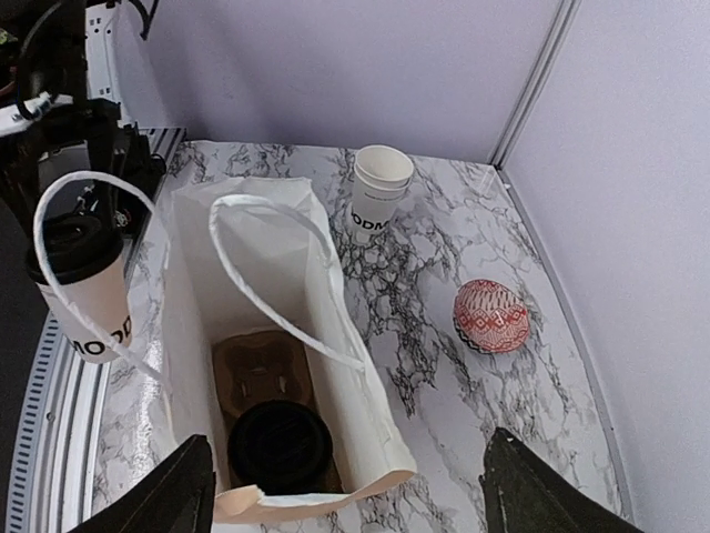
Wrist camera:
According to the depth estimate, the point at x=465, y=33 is 63.4 centimetres from the camera.
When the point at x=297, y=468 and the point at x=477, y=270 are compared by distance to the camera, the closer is the point at x=297, y=468.
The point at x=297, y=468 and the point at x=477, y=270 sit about 45.9 centimetres from each other.
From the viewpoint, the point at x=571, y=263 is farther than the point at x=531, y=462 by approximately 54.9 centimetres.
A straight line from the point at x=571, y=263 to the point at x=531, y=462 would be 66.5 centimetres long.
